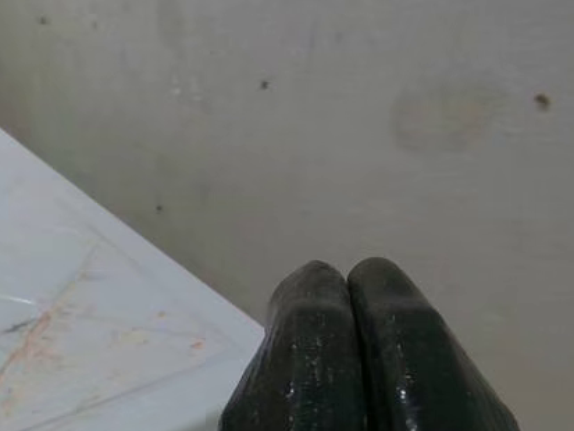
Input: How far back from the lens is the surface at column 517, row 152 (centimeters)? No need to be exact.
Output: I'd estimate 34 cm.
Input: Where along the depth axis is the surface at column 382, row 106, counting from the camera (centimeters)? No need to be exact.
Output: It's 41 cm away.
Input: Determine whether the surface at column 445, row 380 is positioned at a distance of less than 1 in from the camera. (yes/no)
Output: no
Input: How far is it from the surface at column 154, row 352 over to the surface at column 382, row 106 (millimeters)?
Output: 236 mm
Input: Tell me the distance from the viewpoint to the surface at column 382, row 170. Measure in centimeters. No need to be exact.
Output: Depth: 42 cm.
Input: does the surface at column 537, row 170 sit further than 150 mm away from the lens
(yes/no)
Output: yes
